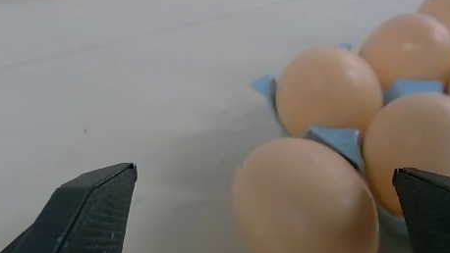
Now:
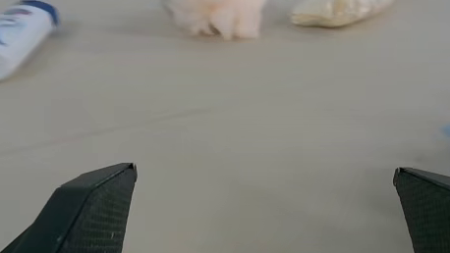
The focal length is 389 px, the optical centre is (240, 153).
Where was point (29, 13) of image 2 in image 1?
out of view
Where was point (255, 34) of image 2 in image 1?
out of view
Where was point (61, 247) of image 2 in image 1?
on the gripper
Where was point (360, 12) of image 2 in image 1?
out of view
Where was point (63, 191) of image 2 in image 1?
on the gripper
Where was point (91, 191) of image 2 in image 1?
on the gripper
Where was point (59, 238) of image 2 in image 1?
on the gripper
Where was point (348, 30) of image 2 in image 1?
out of view
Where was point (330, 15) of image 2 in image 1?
out of view
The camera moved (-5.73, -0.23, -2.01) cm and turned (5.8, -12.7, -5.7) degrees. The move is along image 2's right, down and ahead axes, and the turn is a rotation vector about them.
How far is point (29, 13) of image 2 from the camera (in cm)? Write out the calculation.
Same point in image 1: out of view, so can't triangulate
Depth: about 32.9 cm
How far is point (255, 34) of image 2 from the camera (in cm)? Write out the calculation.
Same point in image 1: out of view, so can't triangulate
Depth: about 36.8 cm
